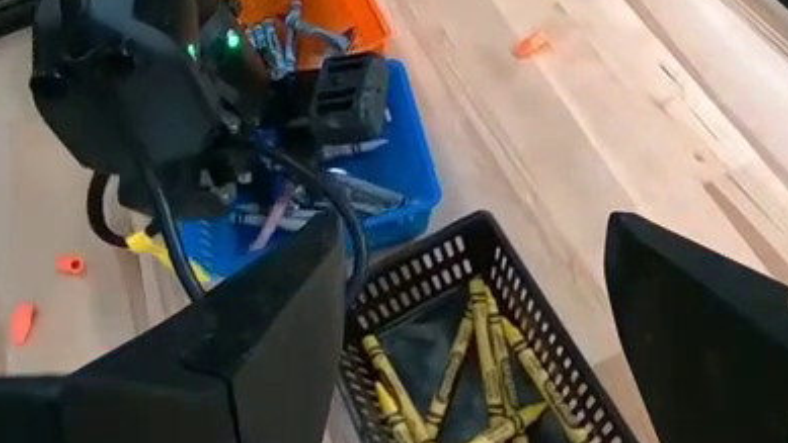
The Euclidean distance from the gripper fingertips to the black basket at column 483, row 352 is 276mm.
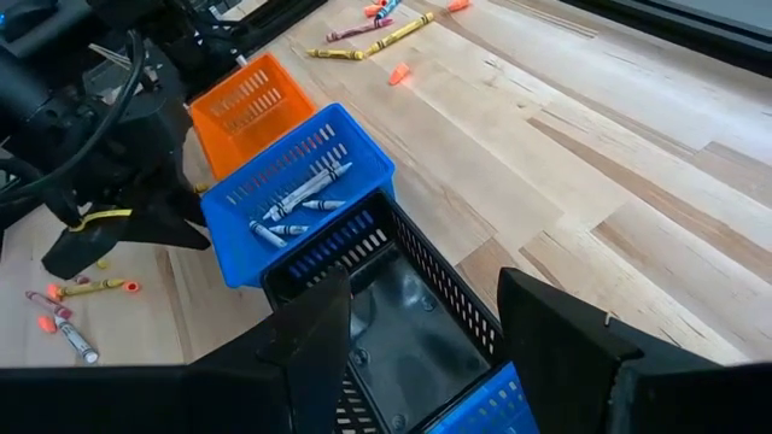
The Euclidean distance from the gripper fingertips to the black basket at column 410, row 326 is 187mm.
